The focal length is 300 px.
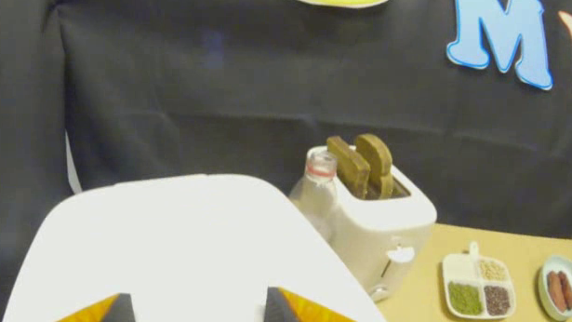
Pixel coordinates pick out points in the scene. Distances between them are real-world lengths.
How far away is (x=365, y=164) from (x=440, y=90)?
37.6 cm

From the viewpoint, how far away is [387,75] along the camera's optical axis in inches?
24.45

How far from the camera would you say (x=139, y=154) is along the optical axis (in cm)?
74.3

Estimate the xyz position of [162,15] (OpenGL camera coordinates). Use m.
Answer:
(-0.262, 0.397, -0.580)

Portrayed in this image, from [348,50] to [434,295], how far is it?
560 mm

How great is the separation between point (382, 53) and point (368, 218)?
43.6 centimetres

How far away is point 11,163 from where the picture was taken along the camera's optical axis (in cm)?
50.1

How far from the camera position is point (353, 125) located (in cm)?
67.9

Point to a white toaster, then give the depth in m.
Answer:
[380, 231], 0.345 m

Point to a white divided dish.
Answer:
(476, 285)

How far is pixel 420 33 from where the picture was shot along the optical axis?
0.565 metres

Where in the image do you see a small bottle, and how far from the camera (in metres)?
(317, 189), 0.383 metres

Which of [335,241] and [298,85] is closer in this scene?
[335,241]

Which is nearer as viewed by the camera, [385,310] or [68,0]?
[385,310]

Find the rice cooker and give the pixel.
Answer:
(185,249)

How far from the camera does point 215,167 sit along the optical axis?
0.744 metres

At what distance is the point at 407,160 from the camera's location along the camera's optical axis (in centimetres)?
70.2

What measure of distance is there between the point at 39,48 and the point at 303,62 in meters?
0.682

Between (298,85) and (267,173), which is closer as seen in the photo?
(298,85)

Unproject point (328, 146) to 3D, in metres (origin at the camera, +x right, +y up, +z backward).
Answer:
(0.073, 0.027, -0.499)

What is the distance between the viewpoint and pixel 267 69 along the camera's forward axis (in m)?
0.634
